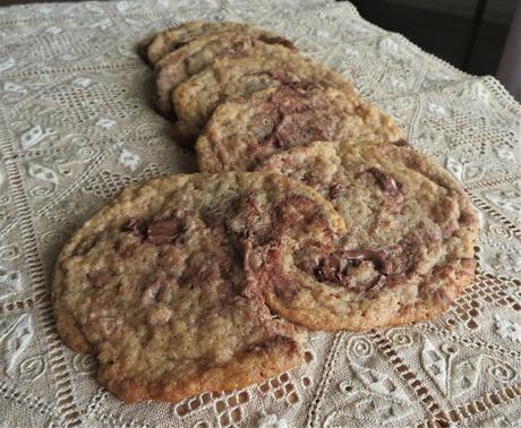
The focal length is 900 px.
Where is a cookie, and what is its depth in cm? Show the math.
Location: (186, 282)
Edges: (75, 350), (322, 198)
Size in pixels = √((322 − 75)² + (350 − 198)²) = 290 px
Real size ≈ 9.3 cm
Depth = focal length × real size ÷ size in pixels = 900 × 9.3 ÷ 290 = 28.9 cm
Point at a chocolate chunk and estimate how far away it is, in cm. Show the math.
Location: (343, 265)
Edges: (299, 267), (391, 267)
Size in pixels = 391 − 299 = 92 px
Real size ≈ 3.0 cm
Depth = focal length × real size ÷ size in pixels = 900 × 3.0 ÷ 92 = 29.3 cm
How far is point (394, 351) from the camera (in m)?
0.29
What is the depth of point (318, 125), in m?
0.36
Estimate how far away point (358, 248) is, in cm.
30.1
